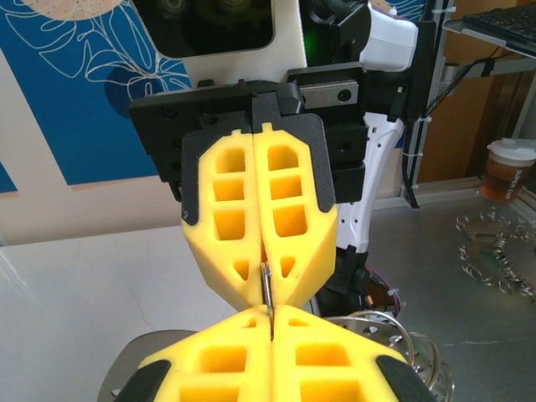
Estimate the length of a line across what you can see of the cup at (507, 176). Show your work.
Real span: about 14.5 cm
Endpoints: (503, 202), (514, 140)
Span in the image = sqrt((514 - 503)^2 + (202 - 140)^2) = 63 px
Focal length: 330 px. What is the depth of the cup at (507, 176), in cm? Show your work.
Depth = focal length * real span / span in the image = 330 * 14.5 / 63 = 76.0 cm
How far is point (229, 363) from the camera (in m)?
0.073
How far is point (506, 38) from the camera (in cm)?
50.9
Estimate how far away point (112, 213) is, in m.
0.790
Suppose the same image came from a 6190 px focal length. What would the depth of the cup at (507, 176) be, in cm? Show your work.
Depth = focal length * real span / span in the image = 6190 * 14.5 / 63 = 1424.7 cm
